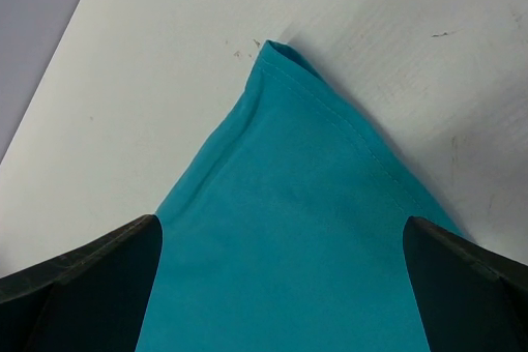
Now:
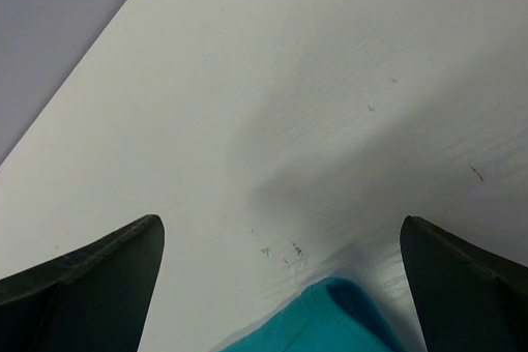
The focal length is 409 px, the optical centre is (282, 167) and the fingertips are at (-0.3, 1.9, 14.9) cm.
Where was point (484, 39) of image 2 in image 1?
out of view
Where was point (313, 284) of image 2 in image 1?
[262, 47]
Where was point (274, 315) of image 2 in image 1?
[243, 92]
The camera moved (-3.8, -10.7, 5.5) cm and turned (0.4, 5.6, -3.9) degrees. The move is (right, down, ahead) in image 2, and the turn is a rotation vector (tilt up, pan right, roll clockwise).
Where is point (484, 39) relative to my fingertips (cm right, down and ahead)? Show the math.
Same point in image 1: out of view, so can't triangulate
Estimated depth ≈ 13.5 cm
Right of the camera = (x − centre x) × depth ÷ focal length = (484 − 282) × 13.5 ÷ 409 = 6.7 cm
Down from the camera = (y − centre y) × depth ÷ focal length = (39 − 167) × 13.5 ÷ 409 = -4.2 cm
Offset = (right, down, depth) − fingertips = (6.7, -4.2, 13.5) − (-0.3, 1.9, 14.9) = (7.0, -6.1, -1.4) cm
Between the fingers? no
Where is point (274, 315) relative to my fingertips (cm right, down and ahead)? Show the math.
Same point in image 1: (243, 92)
Lens distortion: small
Corrected for the turn = (243, 92) rotated by (-0.4, -5.6, 3.9) degrees = (207, 90)
Parallax in y = 90 − 315 = -225 px
Pixels from centre = 90 − 167 = -77 px
Depth = (focal length × move down − pixels from centre × move ahead) ÷ parallax = (409 × (-10.7) − (-77) × 5.5) ÷ (-225) = (-4376.3 − (-423.5)) ÷ (-225) = -3952.8 ÷ (-225) = 17.6 cm
Right of the camera = (x − centre x) × depth ÷ focal length = (274 − 282) × 17.6 ÷ 409 = -0.3 cm
Down from the camera = (y − centre y) × depth ÷ focal length = (315 − 167) × 17.6 ÷ 409 = 6.4 cm
Offset = (right, down, depth) − fingertips = (-0.3, 6.4, 17.6) − (-0.3, 1.9, 14.9) = (0.0, 4.5, 2.7) cm
Between the fingers? no
